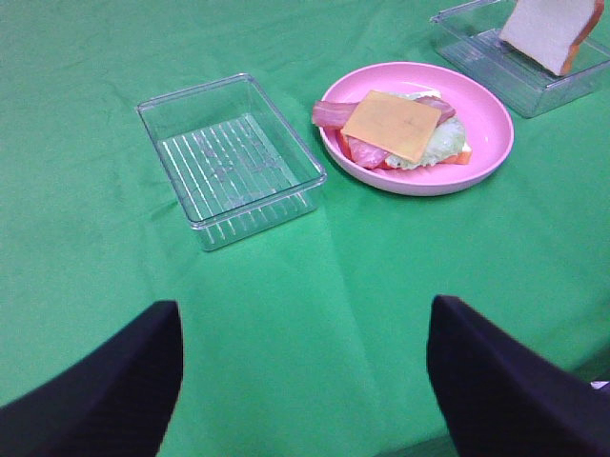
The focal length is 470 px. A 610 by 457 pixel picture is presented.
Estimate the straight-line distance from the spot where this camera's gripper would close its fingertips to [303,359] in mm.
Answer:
263

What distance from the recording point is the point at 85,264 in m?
0.427

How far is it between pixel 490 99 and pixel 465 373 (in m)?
0.503

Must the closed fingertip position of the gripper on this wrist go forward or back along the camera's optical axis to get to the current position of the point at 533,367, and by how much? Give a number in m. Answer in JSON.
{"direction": "back", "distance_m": 0.037}

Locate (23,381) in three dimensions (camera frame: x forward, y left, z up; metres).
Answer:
(0.358, 0.211, -0.131)

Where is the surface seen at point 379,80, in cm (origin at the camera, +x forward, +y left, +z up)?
(58.1, -9.4, 15.7)

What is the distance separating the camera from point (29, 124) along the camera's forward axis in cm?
55.5

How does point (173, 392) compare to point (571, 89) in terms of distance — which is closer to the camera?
point (173, 392)

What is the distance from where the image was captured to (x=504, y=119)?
518 mm

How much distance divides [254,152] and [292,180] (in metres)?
0.060

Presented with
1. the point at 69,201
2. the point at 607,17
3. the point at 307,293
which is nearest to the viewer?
the point at 307,293

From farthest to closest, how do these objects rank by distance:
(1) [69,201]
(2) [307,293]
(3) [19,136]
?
(3) [19,136] → (1) [69,201] → (2) [307,293]

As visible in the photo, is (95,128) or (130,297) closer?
(130,297)

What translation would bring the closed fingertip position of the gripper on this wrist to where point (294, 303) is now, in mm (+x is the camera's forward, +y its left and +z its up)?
(279, 7, -50)

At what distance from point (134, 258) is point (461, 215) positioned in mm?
313

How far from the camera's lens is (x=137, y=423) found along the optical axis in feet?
0.300

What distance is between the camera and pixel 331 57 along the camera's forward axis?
649 mm

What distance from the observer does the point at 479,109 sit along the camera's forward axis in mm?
547

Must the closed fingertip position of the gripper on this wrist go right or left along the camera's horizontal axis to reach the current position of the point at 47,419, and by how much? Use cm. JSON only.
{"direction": "left", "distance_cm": 3.7}

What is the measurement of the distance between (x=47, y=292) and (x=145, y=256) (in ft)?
0.276

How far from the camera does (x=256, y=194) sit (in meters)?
0.480

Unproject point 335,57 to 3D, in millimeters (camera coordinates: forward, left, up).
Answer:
(649, -45, 207)

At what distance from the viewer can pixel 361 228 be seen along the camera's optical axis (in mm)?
453

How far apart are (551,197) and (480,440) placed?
17.65 inches

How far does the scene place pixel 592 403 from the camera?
7.2 cm

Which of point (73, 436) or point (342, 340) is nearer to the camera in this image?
point (73, 436)

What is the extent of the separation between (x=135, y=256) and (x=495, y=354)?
392 millimetres
